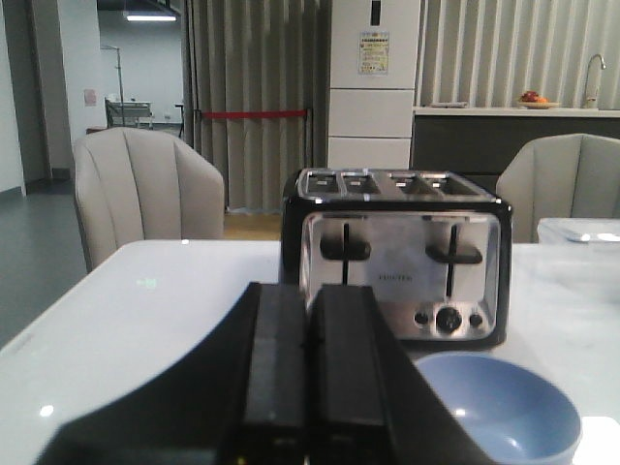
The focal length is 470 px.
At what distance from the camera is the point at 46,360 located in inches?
19.96

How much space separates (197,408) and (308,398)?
0.060ft

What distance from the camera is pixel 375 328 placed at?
0.319 ft

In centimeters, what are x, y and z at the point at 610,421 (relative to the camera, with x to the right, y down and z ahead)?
(27.1, 19.0, 43.0)

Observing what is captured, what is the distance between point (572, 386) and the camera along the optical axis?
0.48 meters

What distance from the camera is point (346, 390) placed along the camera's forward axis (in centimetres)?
7.8

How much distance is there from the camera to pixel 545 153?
169.2 centimetres

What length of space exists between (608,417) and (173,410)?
0.50m

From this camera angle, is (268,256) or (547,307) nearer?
(547,307)

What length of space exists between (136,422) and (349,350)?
0.04 m

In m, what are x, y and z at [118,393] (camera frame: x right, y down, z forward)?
(-0.182, 0.173, 0.454)

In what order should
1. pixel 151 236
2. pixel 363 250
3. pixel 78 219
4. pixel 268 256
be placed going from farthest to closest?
pixel 151 236
pixel 78 219
pixel 268 256
pixel 363 250

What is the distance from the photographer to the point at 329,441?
71 millimetres

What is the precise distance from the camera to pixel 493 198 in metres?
0.52

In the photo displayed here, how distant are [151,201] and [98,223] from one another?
0.22 meters

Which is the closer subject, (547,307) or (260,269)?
(547,307)

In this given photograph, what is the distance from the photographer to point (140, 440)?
0.202ft

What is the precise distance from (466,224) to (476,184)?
0.373ft

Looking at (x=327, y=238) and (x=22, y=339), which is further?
(x=22, y=339)

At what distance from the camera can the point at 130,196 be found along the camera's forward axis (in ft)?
4.97

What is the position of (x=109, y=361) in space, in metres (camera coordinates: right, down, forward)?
(-0.213, 0.160, 0.508)

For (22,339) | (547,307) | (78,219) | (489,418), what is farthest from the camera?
(78,219)

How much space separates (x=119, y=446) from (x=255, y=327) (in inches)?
1.52
